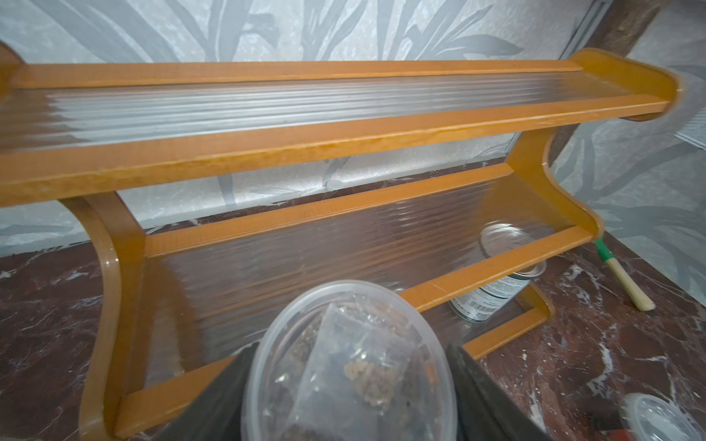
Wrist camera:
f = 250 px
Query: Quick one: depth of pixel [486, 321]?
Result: 377 mm
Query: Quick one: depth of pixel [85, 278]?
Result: 355 mm
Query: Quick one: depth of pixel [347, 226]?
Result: 268 mm
